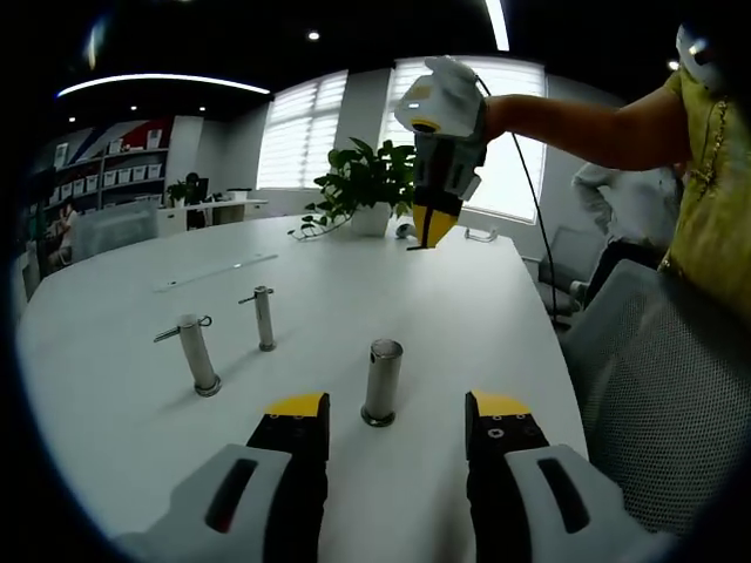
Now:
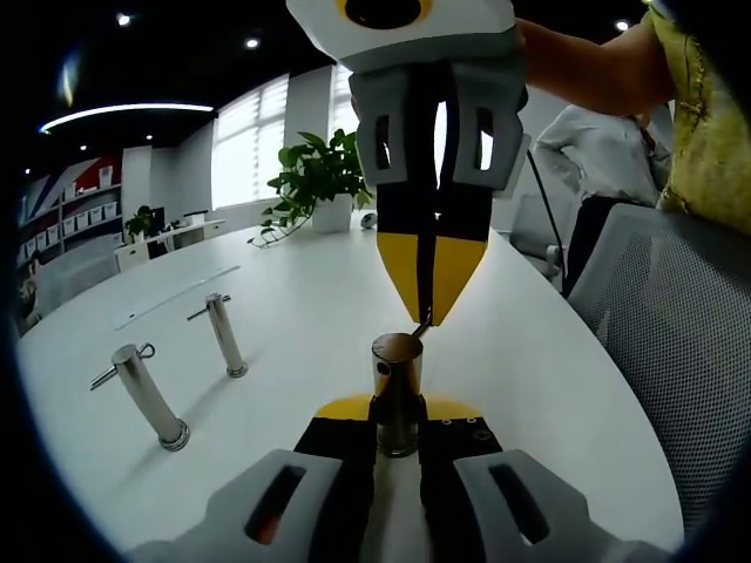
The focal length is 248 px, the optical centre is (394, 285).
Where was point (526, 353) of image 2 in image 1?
[499, 379]
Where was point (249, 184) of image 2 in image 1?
[295, 171]
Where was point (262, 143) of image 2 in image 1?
[313, 133]
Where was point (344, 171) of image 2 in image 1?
[388, 180]
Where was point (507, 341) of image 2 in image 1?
[487, 366]
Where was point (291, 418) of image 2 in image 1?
[303, 387]
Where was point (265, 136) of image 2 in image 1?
[318, 127]
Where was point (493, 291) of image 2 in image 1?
[494, 320]
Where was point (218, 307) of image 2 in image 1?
[264, 298]
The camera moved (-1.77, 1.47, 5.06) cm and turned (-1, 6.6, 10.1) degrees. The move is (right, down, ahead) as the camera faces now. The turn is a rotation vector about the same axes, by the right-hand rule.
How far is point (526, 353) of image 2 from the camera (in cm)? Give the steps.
In image 1: (499, 379)
Lens distortion: too large to triangulate
Estimated depth ≈ 18.2 cm
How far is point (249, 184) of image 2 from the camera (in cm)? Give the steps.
In image 1: (295, 171)
Lens distortion: too large to triangulate
Estimated depth ≈ 278.9 cm
